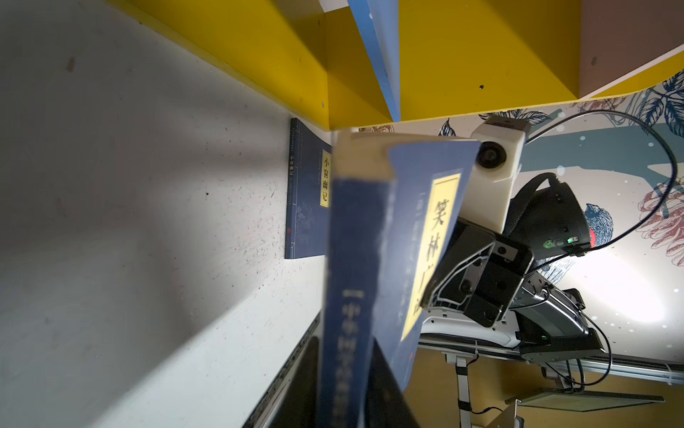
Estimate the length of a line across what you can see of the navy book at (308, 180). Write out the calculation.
Physical size ≈ 18.2 cm
Edges: (305, 256), (311, 131)
Size in the image = √((311 - 305)² + (256 - 131)²) = 125 px
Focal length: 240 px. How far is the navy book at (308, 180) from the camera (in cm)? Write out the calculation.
Depth = focal length × physical size / size in the image = 240 × 18.2 / 125 = 34.9 cm
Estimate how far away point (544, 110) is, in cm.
63.6
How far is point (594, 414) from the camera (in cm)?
77.6
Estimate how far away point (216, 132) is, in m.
0.212
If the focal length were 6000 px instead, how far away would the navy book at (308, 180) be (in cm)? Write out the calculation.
Depth = focal length × physical size / size in the image = 6000 × 18.2 / 125 = 873.6 cm
